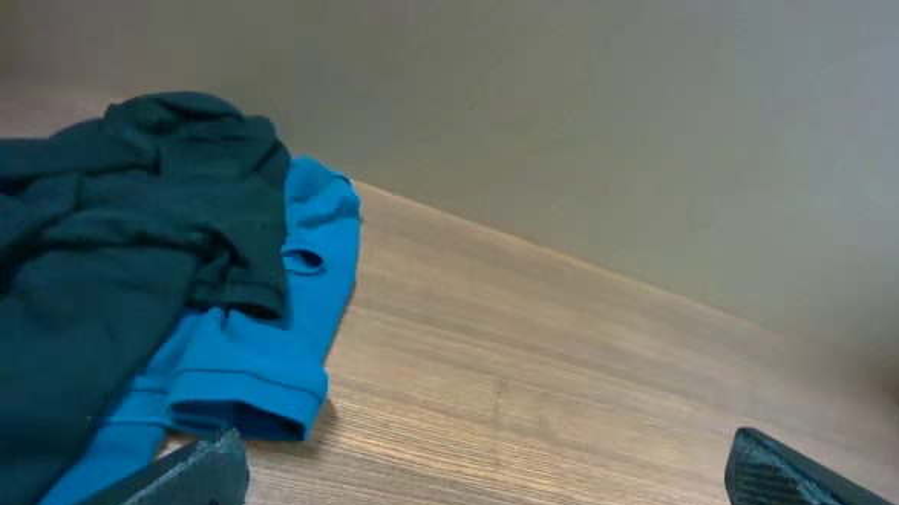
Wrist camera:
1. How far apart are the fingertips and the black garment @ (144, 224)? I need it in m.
0.323 m.
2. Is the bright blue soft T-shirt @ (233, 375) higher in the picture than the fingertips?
Yes.
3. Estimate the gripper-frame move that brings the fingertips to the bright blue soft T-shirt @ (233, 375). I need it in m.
Left: 0.138 m / down: 0.093 m / forward: 0.144 m.
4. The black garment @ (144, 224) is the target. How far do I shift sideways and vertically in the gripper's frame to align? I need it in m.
Left: 0.224 m / down: 0.038 m.
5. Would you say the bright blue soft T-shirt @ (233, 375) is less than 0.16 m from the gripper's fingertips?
No.
